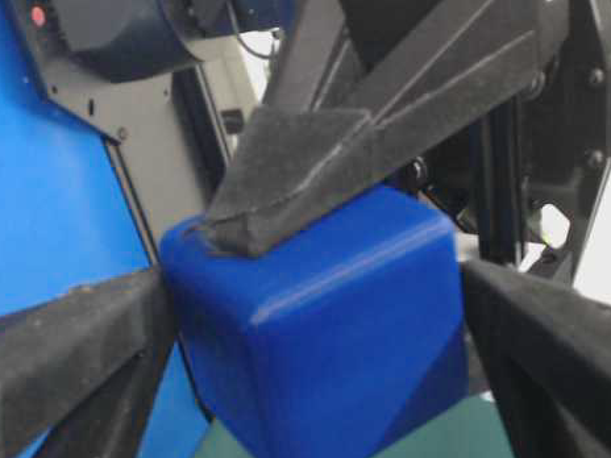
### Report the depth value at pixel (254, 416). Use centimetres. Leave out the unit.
13.9

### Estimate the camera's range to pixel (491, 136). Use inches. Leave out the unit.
7.9

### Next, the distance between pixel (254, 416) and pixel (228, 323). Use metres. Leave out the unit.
0.017

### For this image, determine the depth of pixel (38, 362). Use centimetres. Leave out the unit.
10.0

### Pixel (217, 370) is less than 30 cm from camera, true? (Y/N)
Y

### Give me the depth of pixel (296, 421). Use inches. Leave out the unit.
5.4

